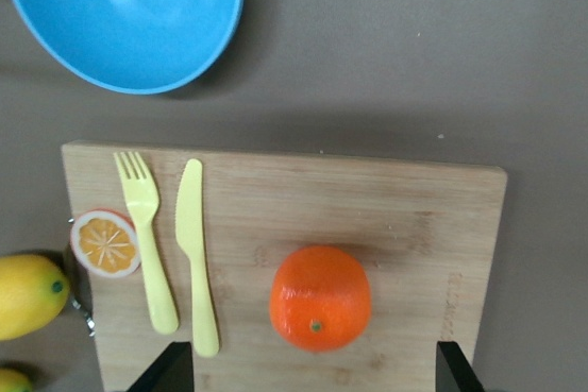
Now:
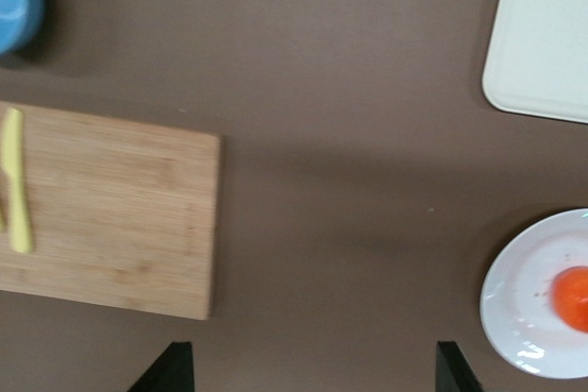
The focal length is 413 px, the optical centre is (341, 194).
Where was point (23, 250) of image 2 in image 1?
[207, 351]
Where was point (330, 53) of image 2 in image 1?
out of view
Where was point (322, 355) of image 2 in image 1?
out of view
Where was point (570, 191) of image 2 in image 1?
out of view
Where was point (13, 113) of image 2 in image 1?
[194, 166]
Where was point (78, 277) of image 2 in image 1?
[281, 381]
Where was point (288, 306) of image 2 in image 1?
out of view
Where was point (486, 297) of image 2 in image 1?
out of view
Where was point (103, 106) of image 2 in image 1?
[319, 141]
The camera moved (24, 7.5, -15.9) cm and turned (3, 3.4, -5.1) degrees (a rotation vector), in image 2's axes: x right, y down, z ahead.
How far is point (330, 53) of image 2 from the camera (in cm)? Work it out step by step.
In image 1: out of view, so can't triangulate
Depth by eye ~ 44.9 cm
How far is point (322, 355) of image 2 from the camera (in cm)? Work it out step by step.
In image 1: out of view, so can't triangulate
Depth by eye ~ 54.9 cm
